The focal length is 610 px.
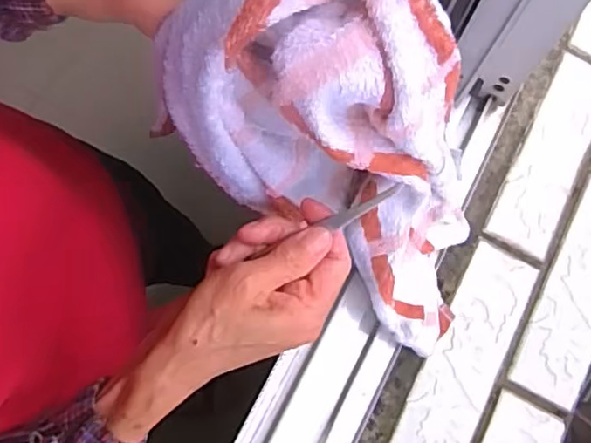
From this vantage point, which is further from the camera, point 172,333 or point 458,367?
point 458,367

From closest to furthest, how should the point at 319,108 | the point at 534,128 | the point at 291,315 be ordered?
the point at 319,108 → the point at 291,315 → the point at 534,128

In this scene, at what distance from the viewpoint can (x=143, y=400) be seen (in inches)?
12.39

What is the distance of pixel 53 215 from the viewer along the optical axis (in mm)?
366

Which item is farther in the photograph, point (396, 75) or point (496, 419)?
point (496, 419)

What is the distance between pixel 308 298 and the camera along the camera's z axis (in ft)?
1.089

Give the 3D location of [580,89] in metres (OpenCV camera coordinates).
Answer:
(0.259, -0.121, 0.562)

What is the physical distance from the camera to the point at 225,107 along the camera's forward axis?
278 millimetres

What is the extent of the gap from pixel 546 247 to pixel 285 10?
0.370 meters

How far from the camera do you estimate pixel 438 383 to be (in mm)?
483

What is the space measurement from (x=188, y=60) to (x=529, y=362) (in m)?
0.377

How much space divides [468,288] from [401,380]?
3.66 inches

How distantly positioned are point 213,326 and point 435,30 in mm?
177

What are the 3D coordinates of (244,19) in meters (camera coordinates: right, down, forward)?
(-0.020, -0.079, 0.235)

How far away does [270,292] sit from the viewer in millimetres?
330

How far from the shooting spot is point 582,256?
523mm

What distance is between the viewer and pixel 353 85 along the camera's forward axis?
258 mm

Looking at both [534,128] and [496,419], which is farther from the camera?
[534,128]

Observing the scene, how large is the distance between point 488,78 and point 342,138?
0.255 metres

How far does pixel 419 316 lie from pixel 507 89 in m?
0.200

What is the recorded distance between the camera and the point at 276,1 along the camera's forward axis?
0.234 m

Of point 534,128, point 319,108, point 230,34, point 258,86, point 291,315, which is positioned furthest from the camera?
point 534,128

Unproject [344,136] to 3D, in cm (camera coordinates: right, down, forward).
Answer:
(2.3, -4.1, 29.0)
